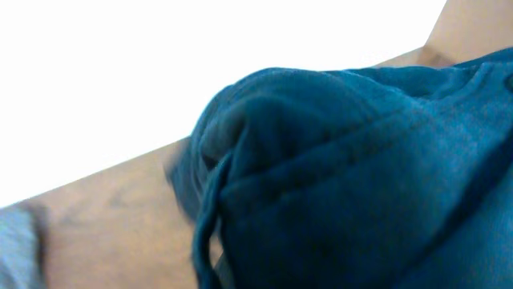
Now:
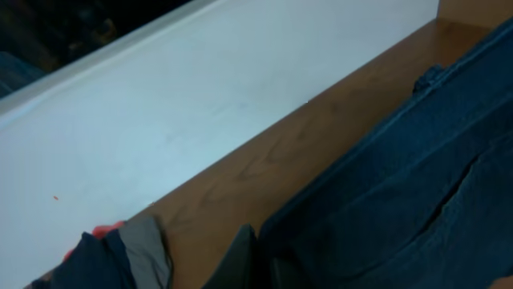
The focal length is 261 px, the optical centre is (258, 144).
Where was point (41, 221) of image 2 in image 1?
out of view
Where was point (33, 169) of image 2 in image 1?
out of view
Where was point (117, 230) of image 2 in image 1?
out of view
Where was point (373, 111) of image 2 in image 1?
hidden
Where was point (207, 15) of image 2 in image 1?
out of view
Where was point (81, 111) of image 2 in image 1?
out of view
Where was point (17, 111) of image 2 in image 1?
out of view
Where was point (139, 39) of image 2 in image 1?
out of view
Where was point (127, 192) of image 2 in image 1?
out of view
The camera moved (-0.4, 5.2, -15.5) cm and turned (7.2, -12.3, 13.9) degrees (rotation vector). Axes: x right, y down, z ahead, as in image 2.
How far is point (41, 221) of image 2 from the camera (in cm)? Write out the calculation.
Match in image 1: out of view, so can't triangulate
Estimated depth ≈ 58.2 cm
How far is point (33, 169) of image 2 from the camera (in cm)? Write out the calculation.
Match in image 1: out of view, so can't triangulate
Estimated depth ≈ 52.4 cm
